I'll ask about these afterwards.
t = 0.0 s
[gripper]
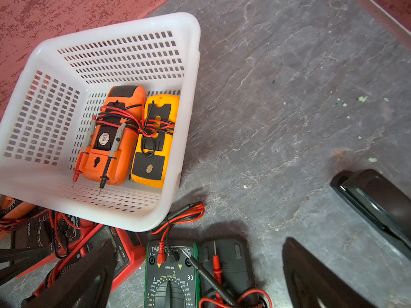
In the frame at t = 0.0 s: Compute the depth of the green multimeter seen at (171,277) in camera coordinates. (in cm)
24.0 centimetres
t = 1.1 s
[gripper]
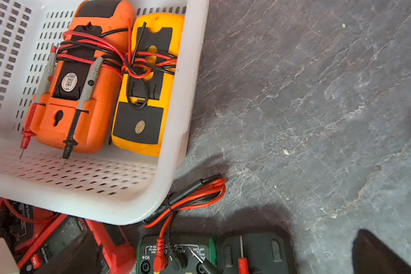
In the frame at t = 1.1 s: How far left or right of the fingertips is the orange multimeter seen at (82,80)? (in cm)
14.8 centimetres to the left
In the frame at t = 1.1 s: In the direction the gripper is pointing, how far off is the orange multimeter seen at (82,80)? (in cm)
19.2 centimetres
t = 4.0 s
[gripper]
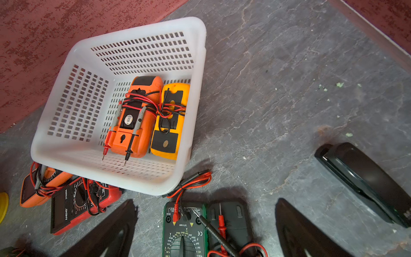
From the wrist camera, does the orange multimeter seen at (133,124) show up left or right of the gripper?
Left
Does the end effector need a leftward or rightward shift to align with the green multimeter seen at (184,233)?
Left
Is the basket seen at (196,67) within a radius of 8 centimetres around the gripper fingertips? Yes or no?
No
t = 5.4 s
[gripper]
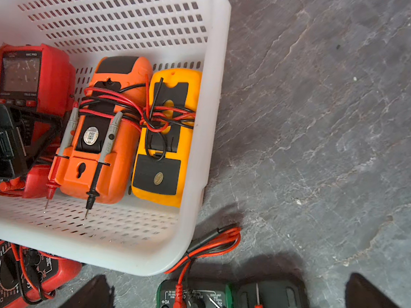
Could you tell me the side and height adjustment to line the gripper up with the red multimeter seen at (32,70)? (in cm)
22.9 centimetres to the left and 4.0 centimetres up
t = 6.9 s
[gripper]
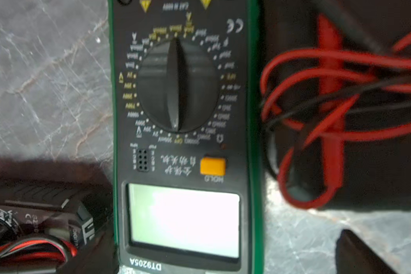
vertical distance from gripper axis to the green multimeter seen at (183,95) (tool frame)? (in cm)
3.0 centimetres up
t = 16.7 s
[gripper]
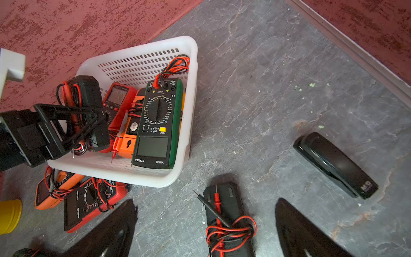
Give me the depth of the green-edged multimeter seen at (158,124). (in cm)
27.7 centimetres
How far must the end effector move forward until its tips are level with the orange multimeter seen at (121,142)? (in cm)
21.4 centimetres
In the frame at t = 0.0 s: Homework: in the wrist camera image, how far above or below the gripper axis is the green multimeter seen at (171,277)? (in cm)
16.6 centimetres down
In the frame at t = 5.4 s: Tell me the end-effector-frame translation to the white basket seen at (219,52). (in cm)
0.5 centimetres to the left, 6.8 centimetres up and 13.4 centimetres forward
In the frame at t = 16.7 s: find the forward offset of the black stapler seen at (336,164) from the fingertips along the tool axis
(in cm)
9.8 centimetres
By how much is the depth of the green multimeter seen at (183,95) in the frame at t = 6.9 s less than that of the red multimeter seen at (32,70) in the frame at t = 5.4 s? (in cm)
15.4 centimetres
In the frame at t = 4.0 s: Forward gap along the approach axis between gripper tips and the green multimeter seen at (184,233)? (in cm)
7.7 centimetres
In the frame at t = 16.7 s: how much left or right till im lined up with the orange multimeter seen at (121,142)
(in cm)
18.9 centimetres to the left
